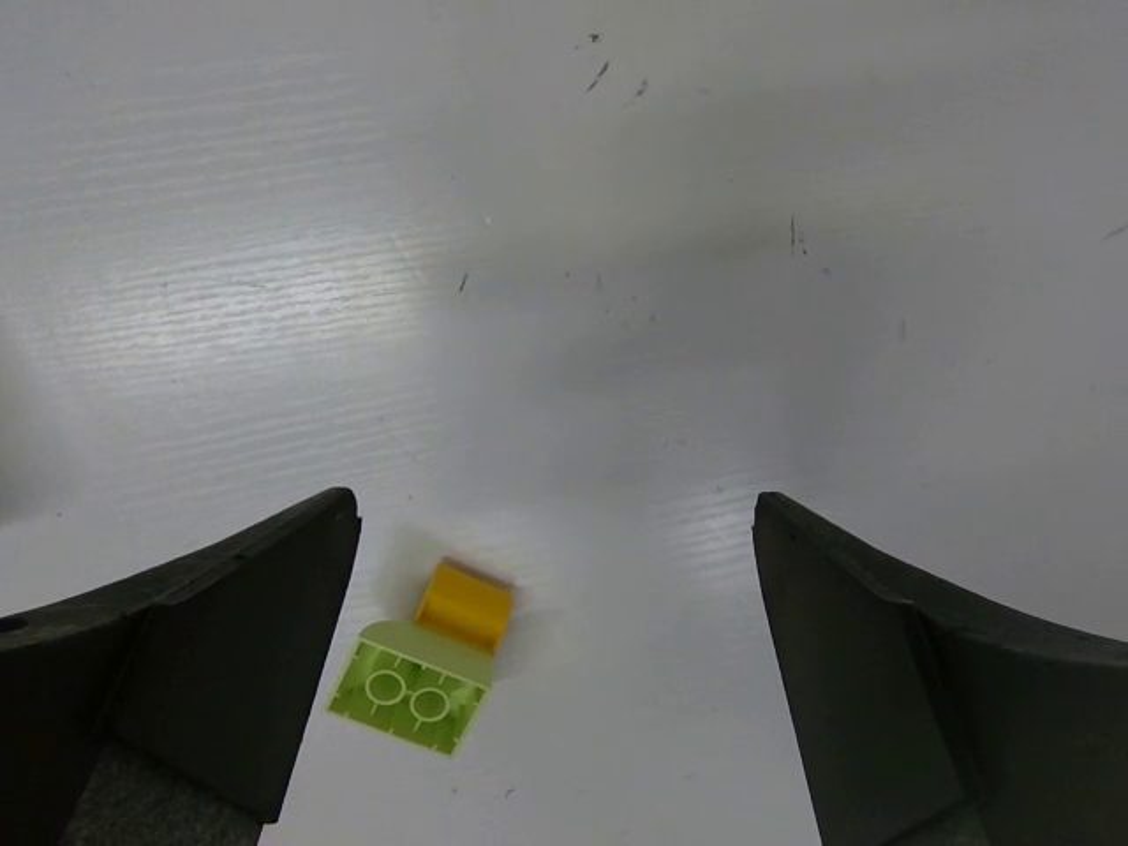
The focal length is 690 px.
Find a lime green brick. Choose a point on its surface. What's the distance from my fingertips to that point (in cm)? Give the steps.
Where the fingertips would meet: at (552, 507), depth ≈ 14.9 cm
Lime green brick: at (416, 686), depth ≈ 23.2 cm
Forward = object depth - fingertip depth = 23.2 - 14.9 = 8.3 cm
Right of the fingertips ≈ -4.9 cm
Down from the fingertips ≈ 7.1 cm
Total distance = √(forward² + right² + down²) = √(8.3² + (-4.9)² + 7.1²) = 12.0 cm
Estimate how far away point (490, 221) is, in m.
0.232
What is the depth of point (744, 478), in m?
0.263
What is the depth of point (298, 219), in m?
0.227
